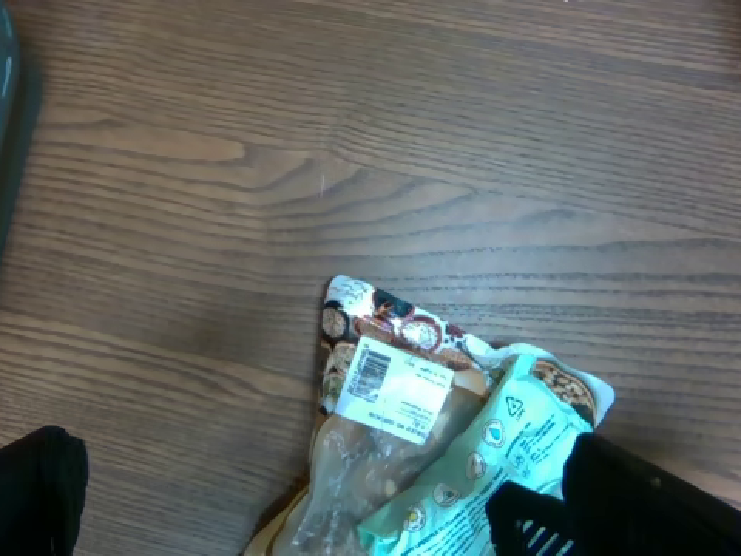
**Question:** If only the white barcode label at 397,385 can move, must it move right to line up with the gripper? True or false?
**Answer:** False.

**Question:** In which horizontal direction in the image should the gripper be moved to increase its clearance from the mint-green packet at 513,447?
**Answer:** Left.

